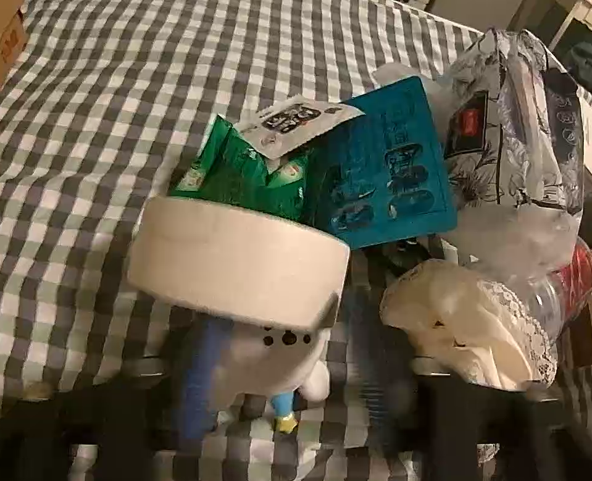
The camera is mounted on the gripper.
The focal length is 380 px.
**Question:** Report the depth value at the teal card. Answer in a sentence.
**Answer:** It's roughly 16.5 centimetres from the lens.

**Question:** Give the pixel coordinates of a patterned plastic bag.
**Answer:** column 516, row 141

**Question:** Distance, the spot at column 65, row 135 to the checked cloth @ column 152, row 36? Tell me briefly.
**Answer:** Estimated: 10.5 centimetres.

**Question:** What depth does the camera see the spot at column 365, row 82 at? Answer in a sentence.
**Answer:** The depth is 25.7 centimetres.

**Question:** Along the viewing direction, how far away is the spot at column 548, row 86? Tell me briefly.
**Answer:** Around 15.0 centimetres.

